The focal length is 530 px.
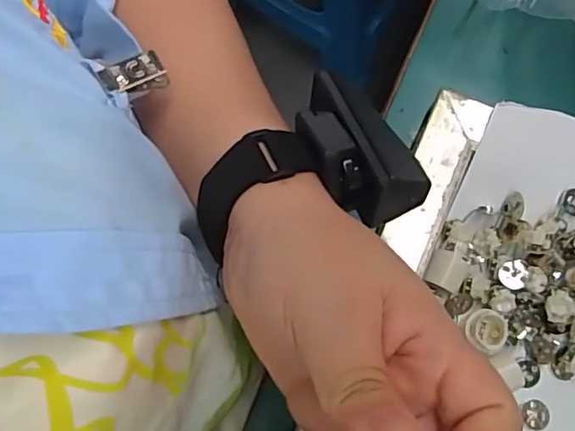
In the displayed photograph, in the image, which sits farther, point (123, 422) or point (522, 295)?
point (522, 295)

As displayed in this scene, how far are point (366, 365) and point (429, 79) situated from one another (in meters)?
0.249

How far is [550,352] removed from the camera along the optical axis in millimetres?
272

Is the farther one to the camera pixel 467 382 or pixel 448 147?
pixel 448 147

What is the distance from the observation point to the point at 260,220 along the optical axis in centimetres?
19.5

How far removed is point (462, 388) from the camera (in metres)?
0.160

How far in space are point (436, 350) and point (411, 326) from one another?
0.42 inches

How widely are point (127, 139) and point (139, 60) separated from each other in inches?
1.39

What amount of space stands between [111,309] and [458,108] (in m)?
0.219

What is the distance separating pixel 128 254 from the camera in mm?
174

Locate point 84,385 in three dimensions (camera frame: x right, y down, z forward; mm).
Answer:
(-60, 51, 164)

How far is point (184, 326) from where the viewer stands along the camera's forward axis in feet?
0.657

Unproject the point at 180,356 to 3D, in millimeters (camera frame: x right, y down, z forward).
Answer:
(-40, 52, 201)

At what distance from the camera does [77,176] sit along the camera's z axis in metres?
0.169

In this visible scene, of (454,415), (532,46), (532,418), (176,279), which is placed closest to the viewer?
(454,415)

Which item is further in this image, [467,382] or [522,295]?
[522,295]

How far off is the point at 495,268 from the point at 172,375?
179 millimetres

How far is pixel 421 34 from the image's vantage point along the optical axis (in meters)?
0.340

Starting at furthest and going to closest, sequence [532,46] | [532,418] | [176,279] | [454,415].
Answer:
[532,46]
[532,418]
[176,279]
[454,415]

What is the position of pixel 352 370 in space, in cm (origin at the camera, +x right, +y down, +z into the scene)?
(1.9, 4.7, 15.9)

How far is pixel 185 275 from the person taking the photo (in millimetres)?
203

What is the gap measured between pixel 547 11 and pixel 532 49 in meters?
0.037

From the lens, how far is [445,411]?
0.529ft
